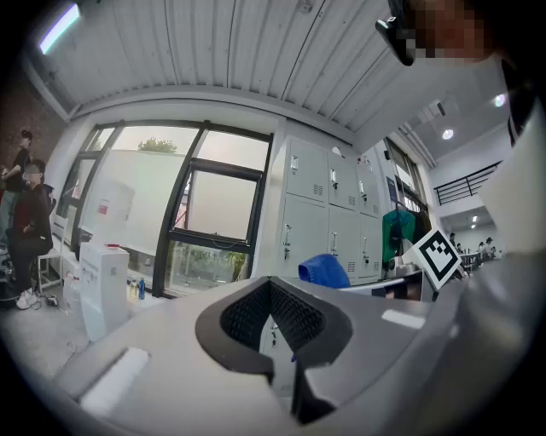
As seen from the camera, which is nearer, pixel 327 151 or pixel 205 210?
pixel 327 151

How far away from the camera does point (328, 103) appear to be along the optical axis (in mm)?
1337

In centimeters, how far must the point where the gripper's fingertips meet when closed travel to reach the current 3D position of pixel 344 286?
11.5

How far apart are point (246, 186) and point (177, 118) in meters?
1.508

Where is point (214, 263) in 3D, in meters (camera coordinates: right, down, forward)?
(-0.620, 0.517, 1.291)

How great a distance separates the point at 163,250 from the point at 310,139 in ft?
7.118

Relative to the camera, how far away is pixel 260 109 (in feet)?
4.565

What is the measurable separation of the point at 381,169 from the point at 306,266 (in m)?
2.665

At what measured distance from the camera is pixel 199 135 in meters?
1.359

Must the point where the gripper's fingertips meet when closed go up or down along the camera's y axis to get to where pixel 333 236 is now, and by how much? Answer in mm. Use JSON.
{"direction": "down", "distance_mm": 68}

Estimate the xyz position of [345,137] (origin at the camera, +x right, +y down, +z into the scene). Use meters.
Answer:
(1.133, -1.219, 1.649)

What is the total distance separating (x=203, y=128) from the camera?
4.612 ft

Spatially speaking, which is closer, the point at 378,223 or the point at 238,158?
the point at 378,223

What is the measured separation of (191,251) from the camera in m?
1.243

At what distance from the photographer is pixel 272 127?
1.552m

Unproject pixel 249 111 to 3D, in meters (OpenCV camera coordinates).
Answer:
(-0.274, -1.306, 1.339)

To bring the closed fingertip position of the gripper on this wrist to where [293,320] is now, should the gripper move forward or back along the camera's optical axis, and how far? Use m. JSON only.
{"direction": "back", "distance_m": 0.034}

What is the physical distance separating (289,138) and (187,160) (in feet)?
3.844

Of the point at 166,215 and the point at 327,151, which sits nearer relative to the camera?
the point at 327,151

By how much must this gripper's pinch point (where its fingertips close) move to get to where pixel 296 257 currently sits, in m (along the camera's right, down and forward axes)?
(0.121, 0.162, 0.536)

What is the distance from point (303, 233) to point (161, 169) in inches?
68.97

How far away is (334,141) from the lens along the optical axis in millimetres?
1673

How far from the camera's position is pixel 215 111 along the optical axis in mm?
1321

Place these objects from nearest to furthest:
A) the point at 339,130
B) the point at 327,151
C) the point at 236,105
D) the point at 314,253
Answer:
the point at 314,253 → the point at 327,151 → the point at 236,105 → the point at 339,130

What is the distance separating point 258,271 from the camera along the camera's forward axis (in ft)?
2.953

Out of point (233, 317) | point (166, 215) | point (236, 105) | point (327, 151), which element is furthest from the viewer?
point (236, 105)

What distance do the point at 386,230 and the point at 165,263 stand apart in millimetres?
2685
